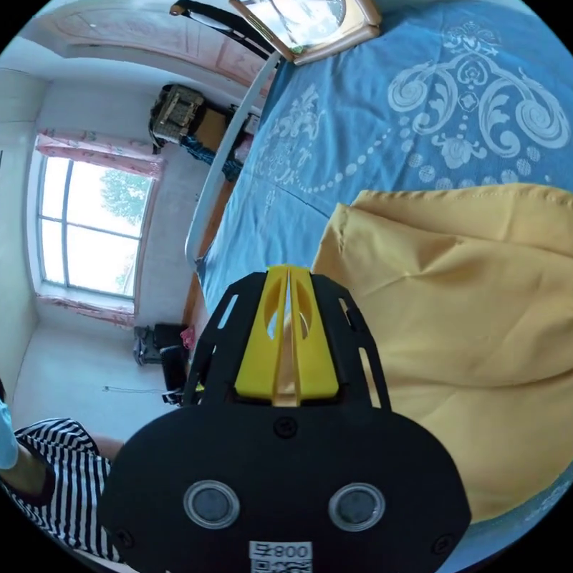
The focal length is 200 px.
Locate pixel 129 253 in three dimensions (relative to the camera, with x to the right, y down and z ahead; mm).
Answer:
(-2363, -452, 2470)

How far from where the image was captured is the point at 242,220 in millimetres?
468

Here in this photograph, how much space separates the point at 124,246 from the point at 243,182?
2962 millimetres

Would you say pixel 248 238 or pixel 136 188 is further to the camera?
pixel 136 188

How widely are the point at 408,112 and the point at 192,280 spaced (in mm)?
3185

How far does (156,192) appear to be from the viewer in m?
1.976

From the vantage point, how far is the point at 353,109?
21.6 cm

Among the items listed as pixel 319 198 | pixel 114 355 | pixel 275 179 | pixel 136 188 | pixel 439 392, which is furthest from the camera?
pixel 114 355

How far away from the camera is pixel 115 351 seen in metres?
2.679

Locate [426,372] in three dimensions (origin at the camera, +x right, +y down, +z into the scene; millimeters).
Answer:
(107, 68, 126)

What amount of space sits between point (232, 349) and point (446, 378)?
15.0 cm

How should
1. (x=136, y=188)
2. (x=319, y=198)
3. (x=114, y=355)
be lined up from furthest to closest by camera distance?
(x=114, y=355), (x=136, y=188), (x=319, y=198)

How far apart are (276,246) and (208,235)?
2567 millimetres

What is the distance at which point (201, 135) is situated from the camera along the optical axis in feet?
4.467

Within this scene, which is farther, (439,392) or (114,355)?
(114,355)

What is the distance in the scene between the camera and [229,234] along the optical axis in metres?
0.525

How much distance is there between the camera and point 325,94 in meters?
0.267

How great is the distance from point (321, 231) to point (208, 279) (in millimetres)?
475

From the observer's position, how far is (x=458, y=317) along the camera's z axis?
0.112 metres

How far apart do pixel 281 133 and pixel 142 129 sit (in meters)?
2.302

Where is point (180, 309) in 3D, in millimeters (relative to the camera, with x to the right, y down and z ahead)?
(-1791, 399, 3119)

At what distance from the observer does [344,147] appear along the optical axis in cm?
23.1

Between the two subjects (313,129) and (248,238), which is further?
(248,238)
